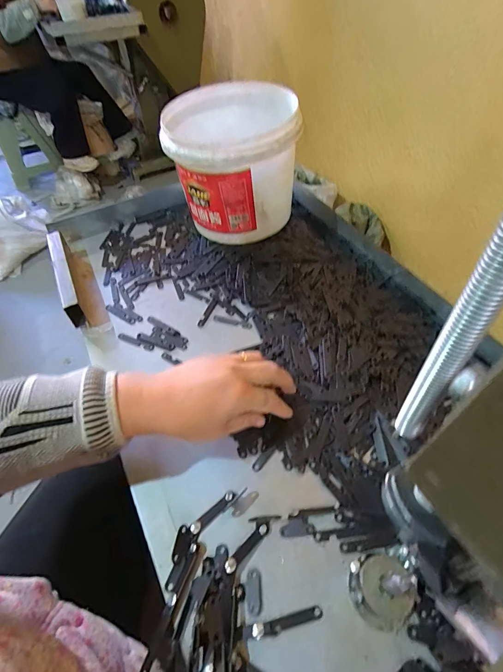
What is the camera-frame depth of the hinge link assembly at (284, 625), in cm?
26.2
